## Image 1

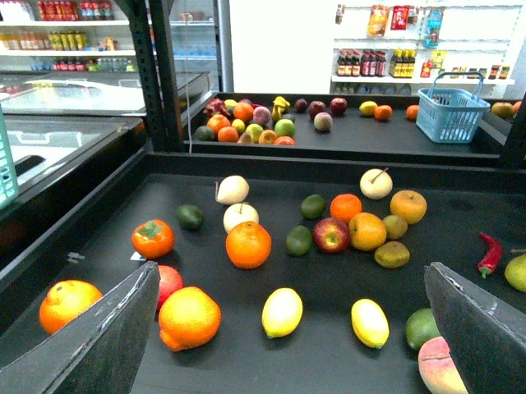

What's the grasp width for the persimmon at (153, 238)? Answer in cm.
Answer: 8.7 cm
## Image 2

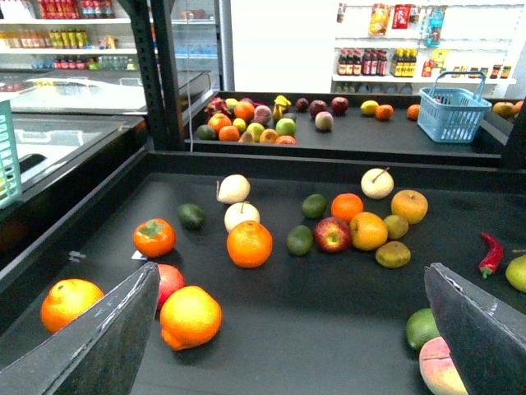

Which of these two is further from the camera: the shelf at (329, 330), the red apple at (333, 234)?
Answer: The red apple
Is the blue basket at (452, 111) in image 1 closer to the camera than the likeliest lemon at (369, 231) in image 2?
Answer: No
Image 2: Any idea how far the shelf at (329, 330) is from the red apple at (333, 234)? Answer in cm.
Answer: 21.7 cm
